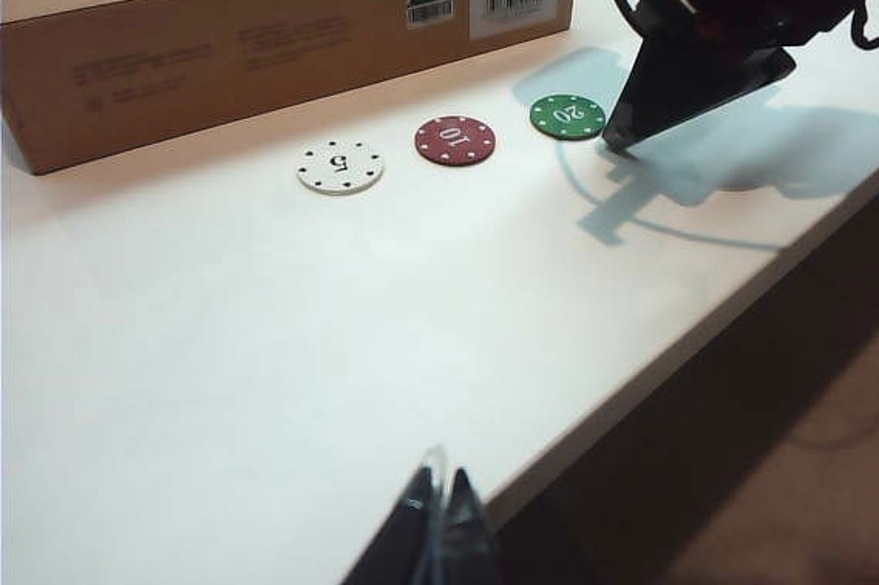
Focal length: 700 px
TCP to the white chip at 334,167 along tool axis - 21.8 centimeters.
the dark red chip at 451,141 forward offset from fingertips along the gripper's axis - 24.1 centimeters.
end effector lateral offset to the brown rectangular box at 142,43 - Left 14.5 centimeters.
lateral correction for the green chip at 561,114 - Right 3.4 centimeters.
sideways alignment to the white chip at 334,167 - Left 7.0 centimeters.
